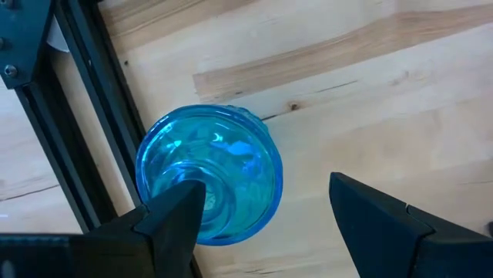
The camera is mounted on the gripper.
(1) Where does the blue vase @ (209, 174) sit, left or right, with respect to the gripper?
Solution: left
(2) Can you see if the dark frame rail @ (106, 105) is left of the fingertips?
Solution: yes
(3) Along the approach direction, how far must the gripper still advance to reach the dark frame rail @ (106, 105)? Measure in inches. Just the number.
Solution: 3
